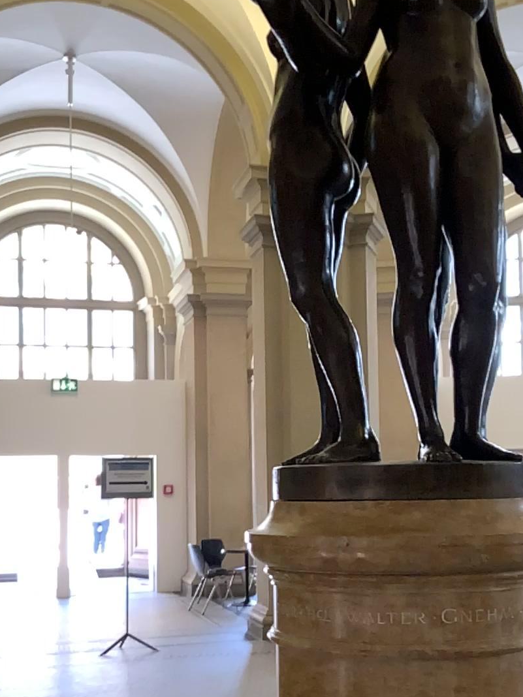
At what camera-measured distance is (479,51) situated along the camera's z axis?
1682 mm

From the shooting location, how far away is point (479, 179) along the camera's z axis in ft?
5.39

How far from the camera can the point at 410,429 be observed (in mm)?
1620

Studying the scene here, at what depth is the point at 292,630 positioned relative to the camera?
5.16 feet

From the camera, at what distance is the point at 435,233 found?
5.19 ft

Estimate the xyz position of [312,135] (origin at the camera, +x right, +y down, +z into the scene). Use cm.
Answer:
(8, -34, 172)

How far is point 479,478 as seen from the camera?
1.54 metres

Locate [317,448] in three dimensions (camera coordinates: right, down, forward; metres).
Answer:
(0.09, 0.16, 1.67)

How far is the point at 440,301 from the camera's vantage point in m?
1.59

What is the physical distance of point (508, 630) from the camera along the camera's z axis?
152 centimetres

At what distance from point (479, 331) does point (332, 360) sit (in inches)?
9.8

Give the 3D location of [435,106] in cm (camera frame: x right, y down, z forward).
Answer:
(26, -36, 159)

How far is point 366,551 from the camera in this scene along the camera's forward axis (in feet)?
4.85
